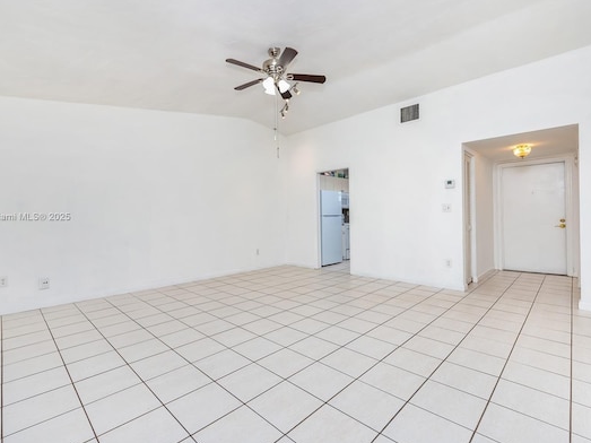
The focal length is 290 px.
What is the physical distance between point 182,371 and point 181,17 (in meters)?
3.05

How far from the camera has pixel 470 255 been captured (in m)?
4.81

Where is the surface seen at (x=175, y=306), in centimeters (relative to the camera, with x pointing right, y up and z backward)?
(-157, -111, -377)

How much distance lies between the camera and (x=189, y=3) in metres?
2.47

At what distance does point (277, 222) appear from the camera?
21.4 ft

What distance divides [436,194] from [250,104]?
3.39 metres

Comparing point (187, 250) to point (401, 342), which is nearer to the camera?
point (401, 342)

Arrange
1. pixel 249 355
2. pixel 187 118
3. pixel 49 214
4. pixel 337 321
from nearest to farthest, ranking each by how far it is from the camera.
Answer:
pixel 249 355, pixel 337 321, pixel 49 214, pixel 187 118

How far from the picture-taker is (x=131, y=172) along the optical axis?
4497 mm

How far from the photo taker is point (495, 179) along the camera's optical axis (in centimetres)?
585

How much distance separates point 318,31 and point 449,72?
1.99 metres

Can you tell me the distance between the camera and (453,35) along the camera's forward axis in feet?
10.5

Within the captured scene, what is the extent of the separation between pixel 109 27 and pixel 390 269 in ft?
15.9

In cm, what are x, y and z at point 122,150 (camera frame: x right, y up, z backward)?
(-268, 109, -441)

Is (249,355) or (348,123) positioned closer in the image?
(249,355)

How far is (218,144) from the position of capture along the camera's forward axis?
5.49 m

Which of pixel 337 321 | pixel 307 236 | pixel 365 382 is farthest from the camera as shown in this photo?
pixel 307 236

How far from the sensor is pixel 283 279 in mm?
5229

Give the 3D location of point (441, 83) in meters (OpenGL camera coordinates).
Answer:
(2.03, 1.93, -4.11)

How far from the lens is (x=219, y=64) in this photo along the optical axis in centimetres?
350

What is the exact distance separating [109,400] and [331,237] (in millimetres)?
5228

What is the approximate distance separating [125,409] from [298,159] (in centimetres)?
541

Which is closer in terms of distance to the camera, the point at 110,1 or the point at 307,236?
the point at 110,1
